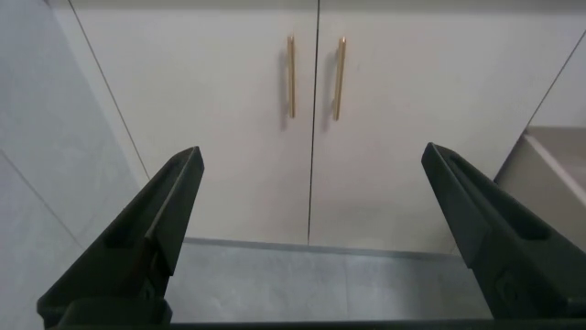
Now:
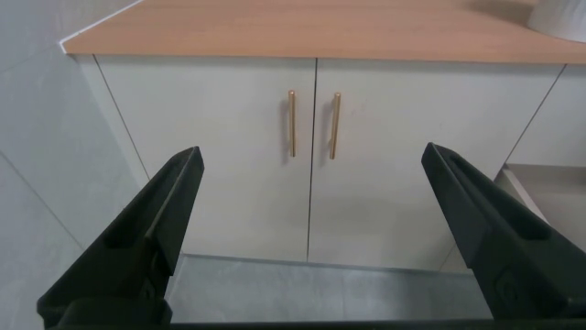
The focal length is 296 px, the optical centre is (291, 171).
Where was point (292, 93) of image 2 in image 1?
[291, 40]
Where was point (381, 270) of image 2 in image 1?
[386, 256]
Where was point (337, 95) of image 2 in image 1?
[342, 41]
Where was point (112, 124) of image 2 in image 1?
[93, 83]
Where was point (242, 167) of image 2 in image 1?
[236, 133]
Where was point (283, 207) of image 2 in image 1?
[282, 181]
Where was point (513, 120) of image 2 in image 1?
[540, 72]
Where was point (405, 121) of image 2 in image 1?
[417, 75]
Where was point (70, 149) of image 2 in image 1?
[42, 104]
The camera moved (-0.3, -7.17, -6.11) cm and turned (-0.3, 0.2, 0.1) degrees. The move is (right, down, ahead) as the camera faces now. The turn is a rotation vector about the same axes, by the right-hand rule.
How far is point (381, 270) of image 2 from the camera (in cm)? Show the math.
In image 1: (386, 256)
Lens distortion: small
Corrected for the turn = (386, 256) rotated by (0.3, -0.2, -0.1) degrees = (385, 254)
Disparity in y = 254 − 270 = -16 px
Pixels from centre = 254 − 171 = 83 px
Depth = (focal length × move down − pixels from centre × move ahead) / disparity = (296 × (-7.17) − 83 × (-6.11)) / (-16) = (-2122.32 − (-507.13)) / (-16) = -1615.19 / (-16) = 100.9 cm
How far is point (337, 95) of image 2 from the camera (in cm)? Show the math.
In image 1: (342, 41)
Lens distortion: small
Corrected for the turn = (342, 41) rotated by (0.3, -0.2, -0.1) degrees = (341, 39)
Disparity in y = 39 − 95 = -56 px
Pixels from centre = 39 − 171 = -132 px
Depth = (focal length × move down − pixels from centre × move ahead) / disparity = (296 × (-7.17) − (-132) × (-6.11)) / (-56) = (-2122.32 − 806.52) / (-56) = -2928.84 / (-56) = 52.3 cm
